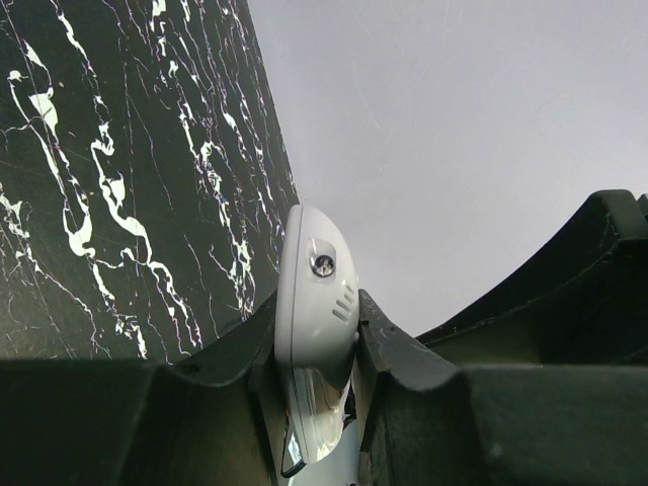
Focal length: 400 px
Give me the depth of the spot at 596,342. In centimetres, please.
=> 14.1 centimetres.
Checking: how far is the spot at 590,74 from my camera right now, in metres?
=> 0.573 metres.
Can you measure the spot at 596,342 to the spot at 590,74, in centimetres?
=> 59.6 centimetres.
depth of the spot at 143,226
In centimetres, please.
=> 28.5 centimetres.
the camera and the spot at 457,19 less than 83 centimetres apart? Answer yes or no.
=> Yes.
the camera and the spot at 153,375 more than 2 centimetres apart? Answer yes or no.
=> Yes.
